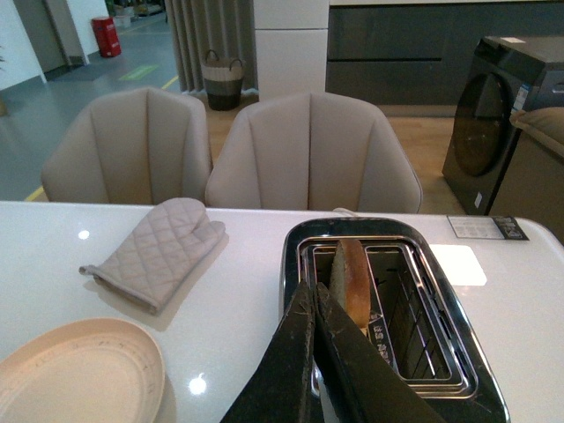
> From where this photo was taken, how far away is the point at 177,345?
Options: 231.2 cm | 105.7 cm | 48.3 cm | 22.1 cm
48.3 cm
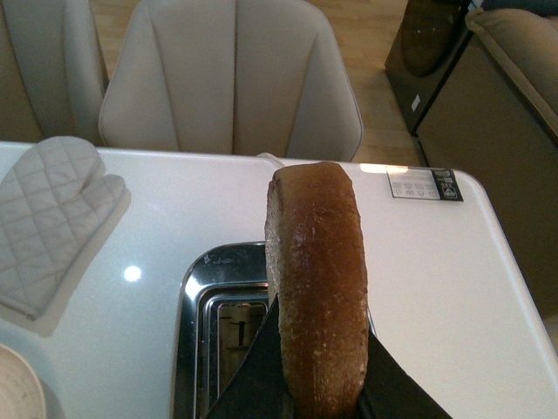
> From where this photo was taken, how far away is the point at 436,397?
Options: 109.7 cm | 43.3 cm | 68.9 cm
43.3 cm
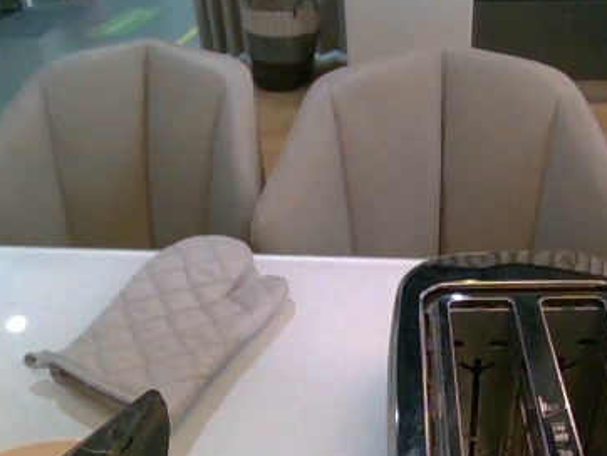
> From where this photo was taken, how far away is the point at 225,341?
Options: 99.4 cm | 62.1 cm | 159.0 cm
62.1 cm
